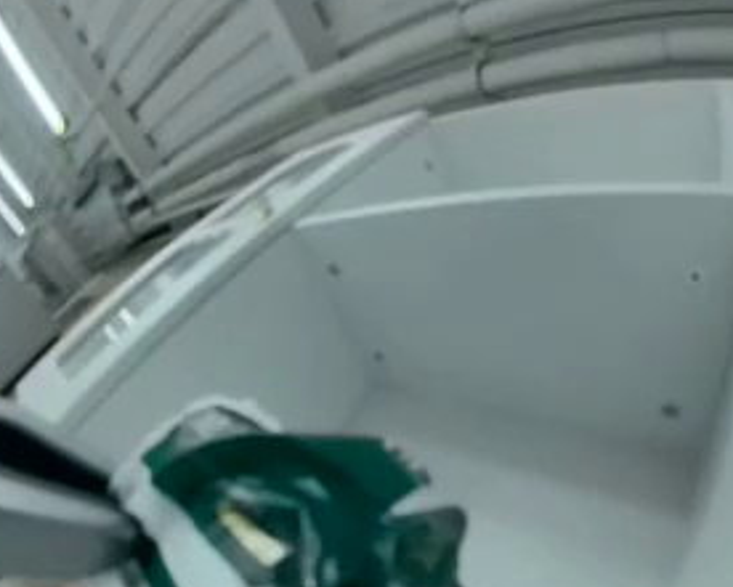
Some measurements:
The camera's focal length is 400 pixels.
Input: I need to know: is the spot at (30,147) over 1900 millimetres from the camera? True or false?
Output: True
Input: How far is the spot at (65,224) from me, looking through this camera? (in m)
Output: 3.885 metres
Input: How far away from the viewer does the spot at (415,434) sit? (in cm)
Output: 42.9 centimetres
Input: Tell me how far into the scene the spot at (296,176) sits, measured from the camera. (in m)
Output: 0.648 metres
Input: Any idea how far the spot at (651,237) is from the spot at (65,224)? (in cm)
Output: 509.2 centimetres
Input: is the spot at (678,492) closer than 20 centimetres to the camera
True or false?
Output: False
